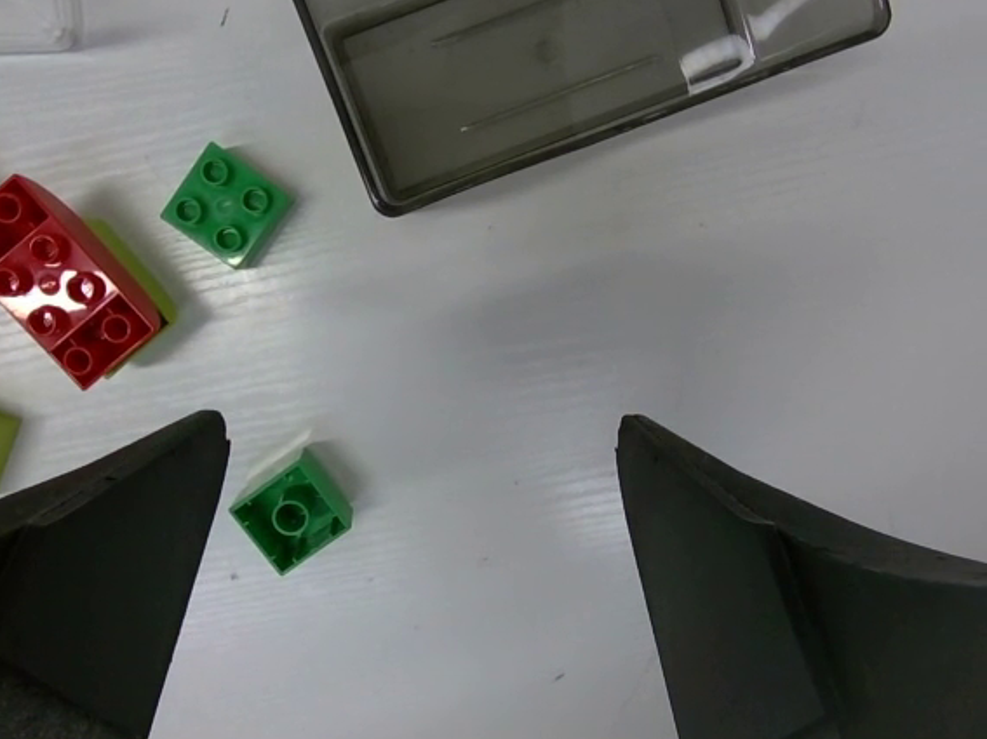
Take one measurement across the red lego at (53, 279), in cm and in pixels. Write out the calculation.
Physical size ≈ 3.5 cm
Endpoints: (14, 317), (97, 239)
Size in pixels = √((97 − 14)² + (317 − 239)²) = 114 px
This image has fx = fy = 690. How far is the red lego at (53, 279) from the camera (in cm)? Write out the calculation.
Depth = focal length × physical size ÷ size in pixels = 690 × 3.5 ÷ 114 = 21.2 cm
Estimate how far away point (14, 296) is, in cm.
21.0
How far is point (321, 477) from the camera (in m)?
0.253
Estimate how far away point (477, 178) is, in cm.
19.4
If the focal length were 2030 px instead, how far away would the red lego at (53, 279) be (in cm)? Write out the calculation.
Depth = focal length × physical size ÷ size in pixels = 2030 × 3.5 ÷ 114 = 62.3 cm
